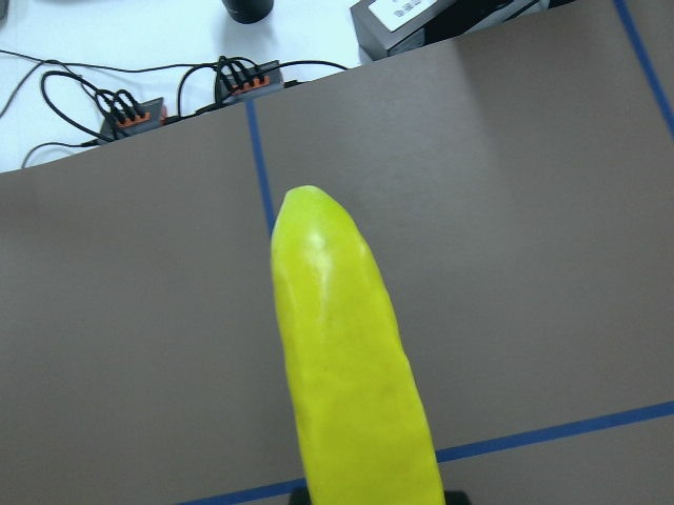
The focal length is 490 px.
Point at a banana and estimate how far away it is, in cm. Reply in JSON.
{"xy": [363, 433], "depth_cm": 12.7}
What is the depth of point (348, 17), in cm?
67.1
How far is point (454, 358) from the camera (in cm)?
43.8
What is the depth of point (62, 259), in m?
0.543
